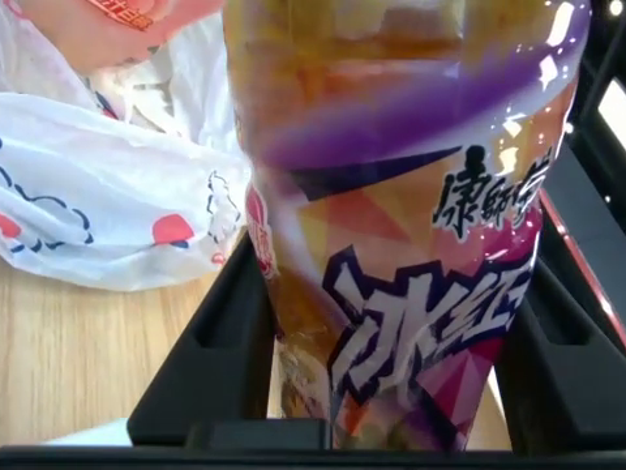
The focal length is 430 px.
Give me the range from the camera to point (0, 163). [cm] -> 18.1 cm
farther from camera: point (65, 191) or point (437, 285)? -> Point (65, 191)
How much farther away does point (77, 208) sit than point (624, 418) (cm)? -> 14.7 cm
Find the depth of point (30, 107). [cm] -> 19.9 cm
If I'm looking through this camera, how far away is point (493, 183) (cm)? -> 6.4 cm
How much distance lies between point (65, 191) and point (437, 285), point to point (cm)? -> 19.2 cm
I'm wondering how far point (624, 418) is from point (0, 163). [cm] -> 21.8 cm
